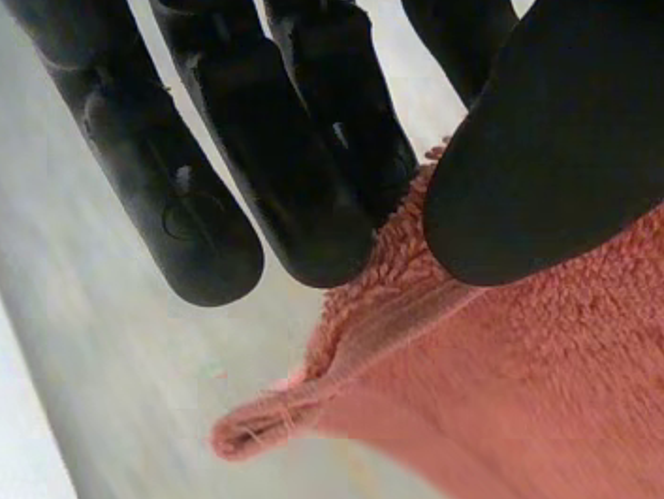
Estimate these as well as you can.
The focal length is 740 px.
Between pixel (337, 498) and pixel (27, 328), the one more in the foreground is pixel (337, 498).
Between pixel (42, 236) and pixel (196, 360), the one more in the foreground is pixel (196, 360).
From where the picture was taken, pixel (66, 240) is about 29.9 inches away.
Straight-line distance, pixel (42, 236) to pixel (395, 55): 15.5 inches.
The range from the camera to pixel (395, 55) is 26.9 inches.
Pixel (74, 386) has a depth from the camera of 27.5 inches.
